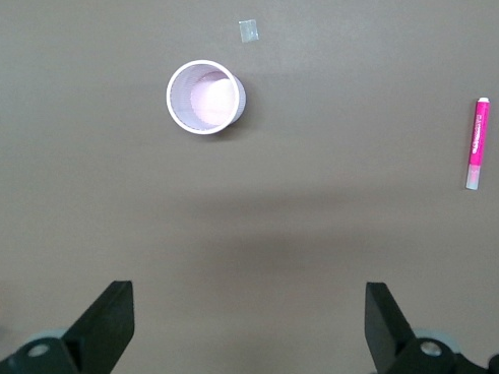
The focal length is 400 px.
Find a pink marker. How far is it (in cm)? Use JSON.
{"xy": [478, 142], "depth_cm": 55.7}
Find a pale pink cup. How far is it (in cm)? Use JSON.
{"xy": [205, 96], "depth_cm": 56.3}
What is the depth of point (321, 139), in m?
0.57
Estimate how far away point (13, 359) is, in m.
0.10
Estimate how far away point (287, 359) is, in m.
0.61
